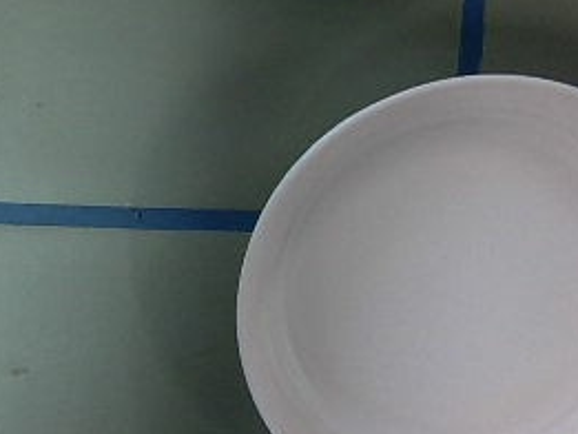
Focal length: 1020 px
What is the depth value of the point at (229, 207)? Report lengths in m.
0.466 m

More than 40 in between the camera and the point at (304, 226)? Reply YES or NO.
NO

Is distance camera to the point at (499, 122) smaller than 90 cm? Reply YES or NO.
YES

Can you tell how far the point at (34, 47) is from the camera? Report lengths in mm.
440 mm

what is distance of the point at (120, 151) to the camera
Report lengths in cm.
45.5 cm

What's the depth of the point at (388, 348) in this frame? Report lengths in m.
0.483 m

